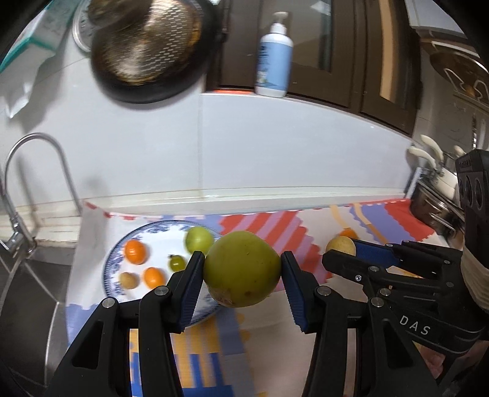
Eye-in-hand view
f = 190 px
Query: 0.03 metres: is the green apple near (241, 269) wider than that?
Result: Yes.
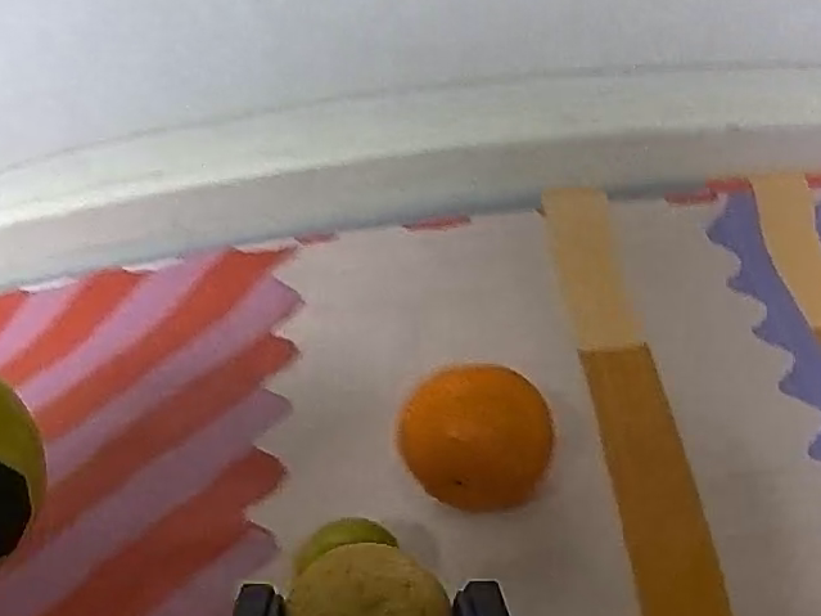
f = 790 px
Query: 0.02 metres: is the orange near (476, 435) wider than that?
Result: Yes.
